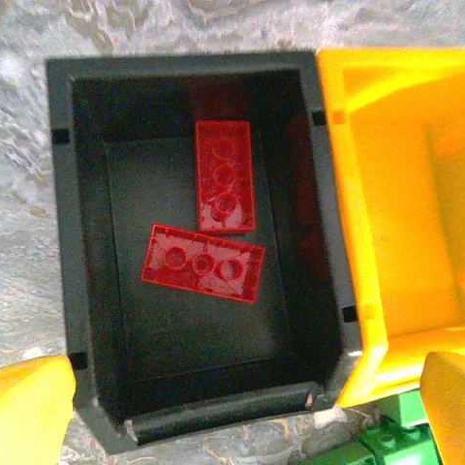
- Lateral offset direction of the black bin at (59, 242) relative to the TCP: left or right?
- left
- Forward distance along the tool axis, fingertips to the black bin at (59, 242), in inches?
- 2.5 inches
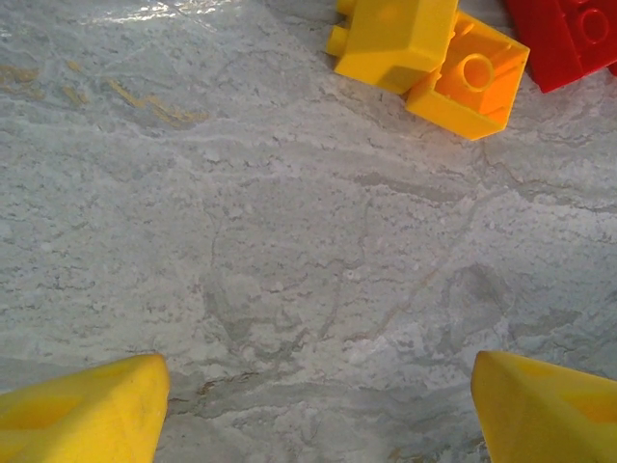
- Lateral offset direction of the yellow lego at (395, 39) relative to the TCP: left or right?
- right
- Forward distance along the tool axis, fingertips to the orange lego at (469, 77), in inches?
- 3.0 inches
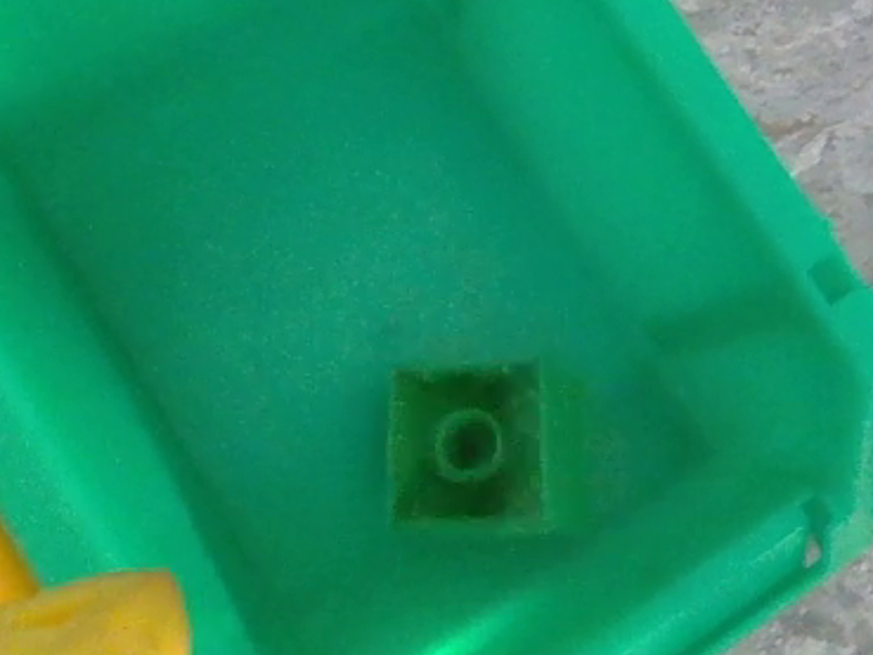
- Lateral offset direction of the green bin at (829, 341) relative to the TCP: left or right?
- right
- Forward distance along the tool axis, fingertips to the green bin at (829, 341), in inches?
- 2.2 inches
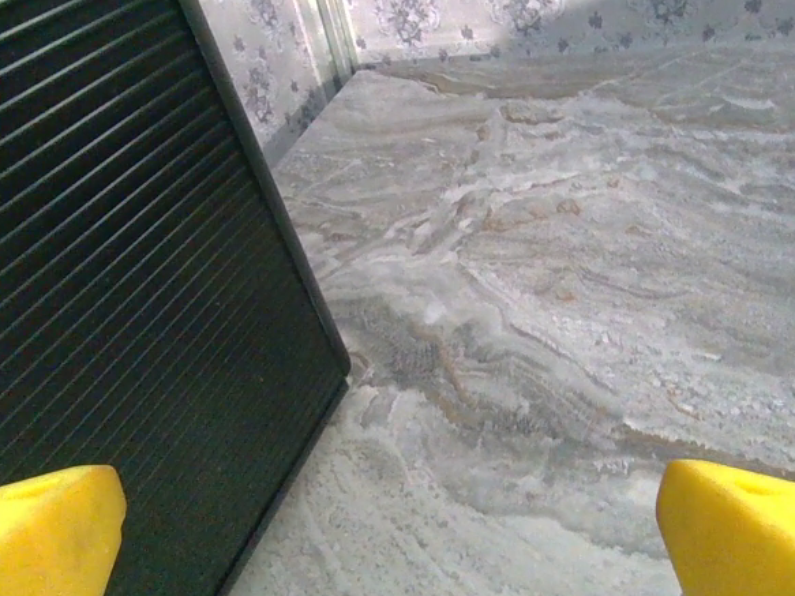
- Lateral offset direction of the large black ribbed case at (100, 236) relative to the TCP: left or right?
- left
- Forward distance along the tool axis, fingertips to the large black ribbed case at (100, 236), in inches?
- 2.1 inches
